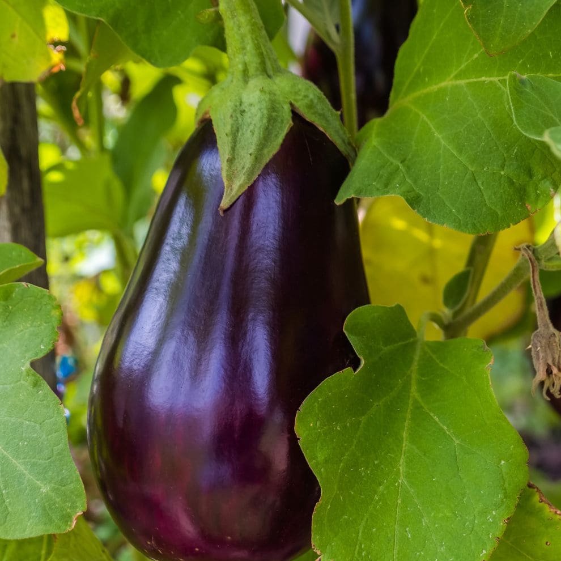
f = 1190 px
the large green leaf located at (408,468) depth (from camera) - 42 centimetres.
3D distance between the dried brown calyx located at (544,339) and the large green leaf located at (408,468) - 7 centimetres.
the dried brown calyx depth value - 42 centimetres.
distance from camera to the spot at pixel (204,289) - 42 centimetres.
the purple eggplant located at (227,356) depth (from camera) - 41 centimetres.
the purple eggplant located at (227,356) → the spot at pixel (441,165) length - 10 centimetres.
the spot at pixel (2,426) z-depth - 40 centimetres.
